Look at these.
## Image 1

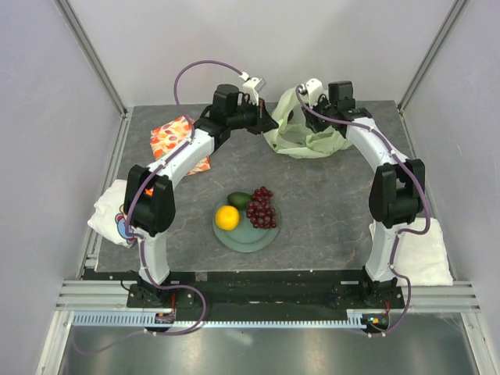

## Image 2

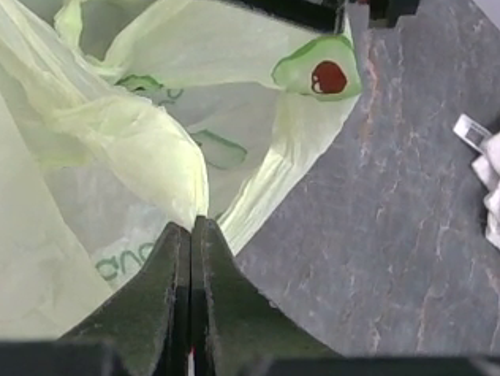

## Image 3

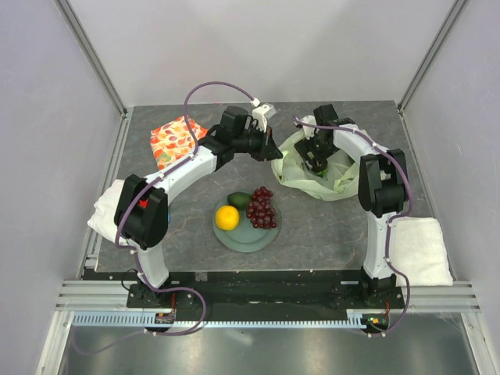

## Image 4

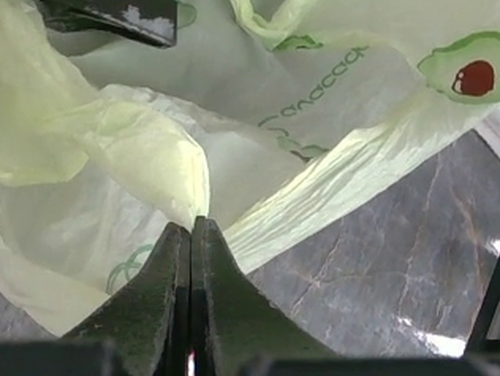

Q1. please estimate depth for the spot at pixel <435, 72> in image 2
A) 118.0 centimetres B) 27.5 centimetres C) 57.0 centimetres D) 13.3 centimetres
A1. C) 57.0 centimetres

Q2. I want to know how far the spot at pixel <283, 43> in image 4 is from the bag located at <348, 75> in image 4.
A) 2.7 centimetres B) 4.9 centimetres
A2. B) 4.9 centimetres

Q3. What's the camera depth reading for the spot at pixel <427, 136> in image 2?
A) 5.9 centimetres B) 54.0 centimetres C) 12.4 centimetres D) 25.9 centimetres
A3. B) 54.0 centimetres

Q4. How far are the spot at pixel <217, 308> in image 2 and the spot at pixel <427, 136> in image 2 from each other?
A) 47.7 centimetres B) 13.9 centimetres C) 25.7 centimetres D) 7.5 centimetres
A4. A) 47.7 centimetres

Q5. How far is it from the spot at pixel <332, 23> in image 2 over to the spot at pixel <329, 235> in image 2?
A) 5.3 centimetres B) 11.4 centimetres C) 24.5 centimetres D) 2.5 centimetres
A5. C) 24.5 centimetres

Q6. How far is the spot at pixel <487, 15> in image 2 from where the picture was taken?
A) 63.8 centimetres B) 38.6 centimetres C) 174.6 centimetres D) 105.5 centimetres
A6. A) 63.8 centimetres

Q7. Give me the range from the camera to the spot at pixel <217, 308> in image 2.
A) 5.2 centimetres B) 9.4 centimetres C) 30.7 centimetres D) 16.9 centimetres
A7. B) 9.4 centimetres

